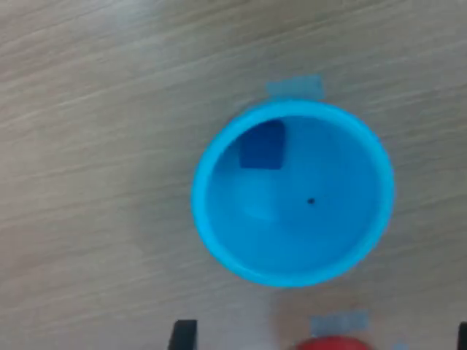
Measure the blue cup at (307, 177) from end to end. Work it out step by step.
Physical size ≈ 10.2 cm
Opposite edges: (221, 263), (364, 123)
Size in the image = sqrt((364 - 221)^2 + (263 - 123)^2) = 200 px
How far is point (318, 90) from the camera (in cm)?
27.5
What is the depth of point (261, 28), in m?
0.26
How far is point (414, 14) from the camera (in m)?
0.26
